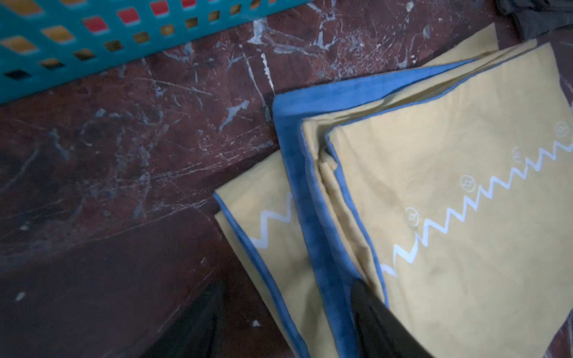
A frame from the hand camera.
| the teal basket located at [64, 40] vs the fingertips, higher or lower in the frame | higher |
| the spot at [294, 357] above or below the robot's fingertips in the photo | below |
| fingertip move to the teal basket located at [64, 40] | left by 0.07 meters, then up by 0.10 meters, then forward by 0.02 meters |
